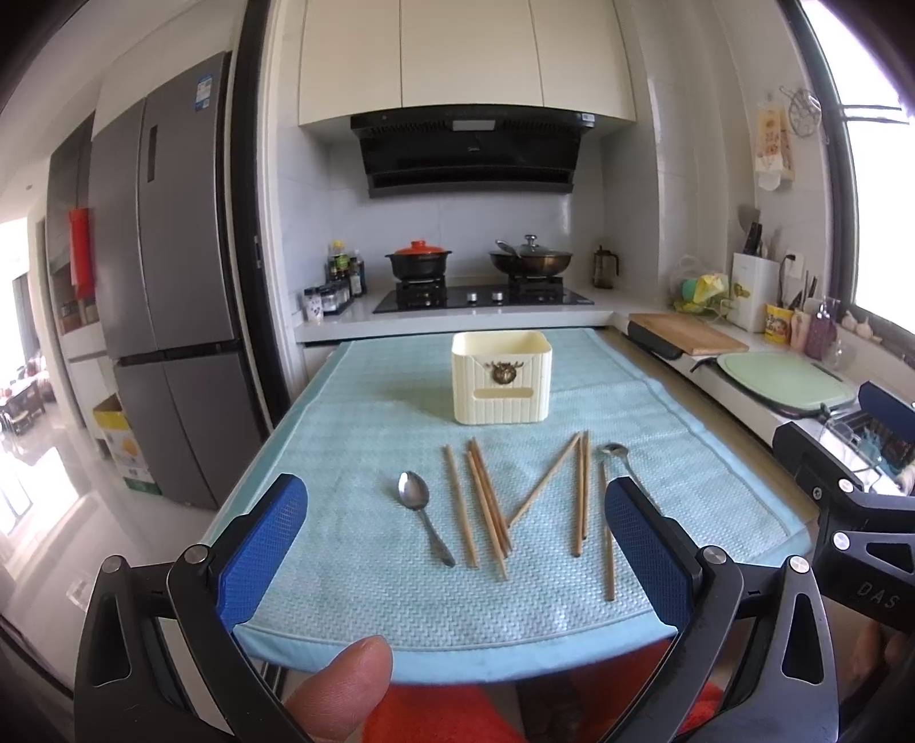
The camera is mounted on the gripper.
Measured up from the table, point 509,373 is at 9.5 centimetres.
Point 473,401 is 4.4 centimetres above the table.
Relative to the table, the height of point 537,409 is 2.7 centimetres.
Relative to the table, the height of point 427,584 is 0.0 centimetres.
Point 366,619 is 0.0 centimetres above the table.
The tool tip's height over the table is 23.0 centimetres.
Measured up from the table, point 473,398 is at 5.1 centimetres.
